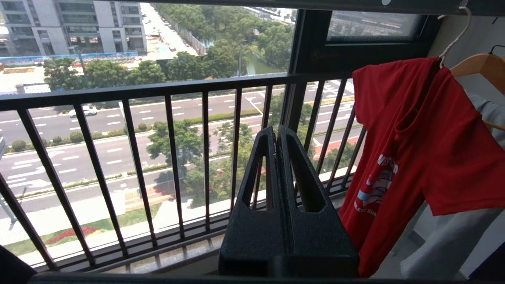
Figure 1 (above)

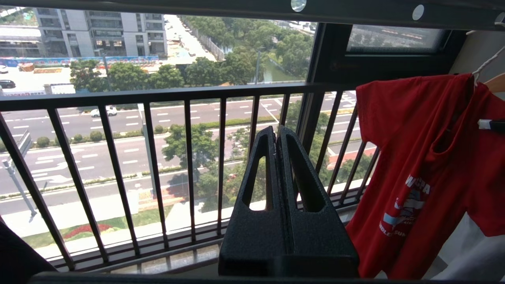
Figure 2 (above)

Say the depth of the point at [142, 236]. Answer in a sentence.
The point at [142, 236] lies at roughly 1.21 m from the camera.
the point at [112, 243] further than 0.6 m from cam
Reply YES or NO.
YES
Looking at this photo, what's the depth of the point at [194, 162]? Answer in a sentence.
The picture puts the point at [194, 162] at a depth of 1.07 m.
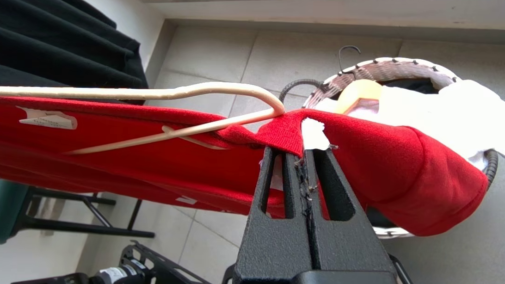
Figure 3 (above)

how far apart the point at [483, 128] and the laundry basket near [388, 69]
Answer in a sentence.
The laundry basket near [388, 69] lies at a distance from the point at [483, 128] of about 0.22 m.
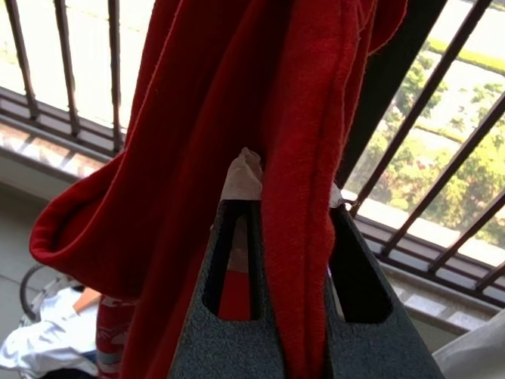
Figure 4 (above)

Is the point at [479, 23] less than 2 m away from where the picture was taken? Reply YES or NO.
YES
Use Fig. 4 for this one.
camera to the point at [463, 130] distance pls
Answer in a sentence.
The z-distance from the camera to the point at [463, 130] is 1.00 m.
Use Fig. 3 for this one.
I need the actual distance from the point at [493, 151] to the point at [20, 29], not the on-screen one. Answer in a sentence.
The actual distance between the point at [493, 151] and the point at [20, 29] is close to 0.83 m.
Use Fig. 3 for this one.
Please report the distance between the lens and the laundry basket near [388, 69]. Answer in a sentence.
The camera is separated from the laundry basket near [388, 69] by 0.61 m.
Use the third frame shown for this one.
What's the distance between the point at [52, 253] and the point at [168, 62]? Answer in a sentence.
The distance of the point at [52, 253] from the point at [168, 62] is about 1.11 m.
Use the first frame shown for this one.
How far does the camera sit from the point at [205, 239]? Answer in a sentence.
In camera coordinates, the point at [205, 239] has a depth of 1.33 m.
